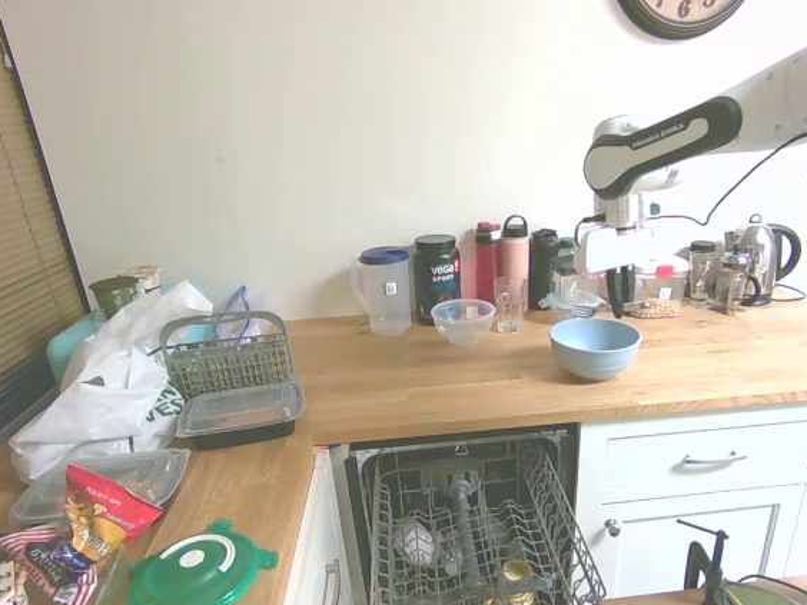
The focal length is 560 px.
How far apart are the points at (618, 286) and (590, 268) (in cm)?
8.7
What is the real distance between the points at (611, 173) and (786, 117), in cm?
23.6
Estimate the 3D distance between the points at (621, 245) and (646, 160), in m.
0.23
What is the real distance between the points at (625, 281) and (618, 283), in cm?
1.8
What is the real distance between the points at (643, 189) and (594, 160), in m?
0.10
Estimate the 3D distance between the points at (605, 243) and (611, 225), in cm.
3.5
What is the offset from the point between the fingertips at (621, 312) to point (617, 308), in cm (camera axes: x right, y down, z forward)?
-1.1, -0.8, -0.9
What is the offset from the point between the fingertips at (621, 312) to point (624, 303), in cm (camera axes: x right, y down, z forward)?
0.3, -1.6, -0.8
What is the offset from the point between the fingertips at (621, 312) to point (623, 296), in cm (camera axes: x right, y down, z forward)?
-0.4, -2.8, -2.0
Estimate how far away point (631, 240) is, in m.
1.04
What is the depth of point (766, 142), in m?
0.72
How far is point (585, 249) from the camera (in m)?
0.99
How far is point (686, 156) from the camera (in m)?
0.77
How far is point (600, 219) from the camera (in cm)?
100.9
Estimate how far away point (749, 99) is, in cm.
70.5
